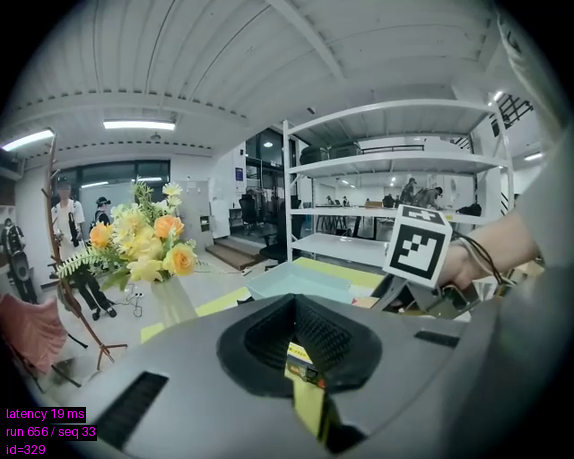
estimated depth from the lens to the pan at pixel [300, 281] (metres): 0.37
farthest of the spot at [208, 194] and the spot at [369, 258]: spot at [208, 194]
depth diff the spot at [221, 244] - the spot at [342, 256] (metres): 2.11
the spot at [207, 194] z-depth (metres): 3.20
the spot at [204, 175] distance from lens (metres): 3.40
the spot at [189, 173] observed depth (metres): 3.09
